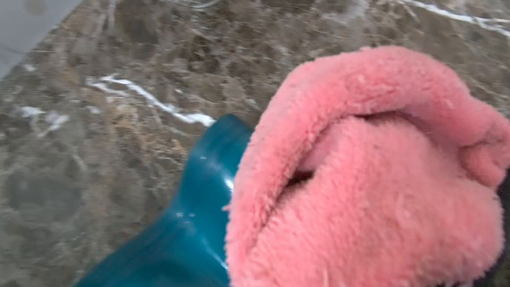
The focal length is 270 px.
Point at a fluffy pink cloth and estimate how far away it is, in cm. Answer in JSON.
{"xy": [341, 244], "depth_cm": 6.4}
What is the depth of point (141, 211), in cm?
19.6
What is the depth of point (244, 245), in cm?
6.8
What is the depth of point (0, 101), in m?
0.231
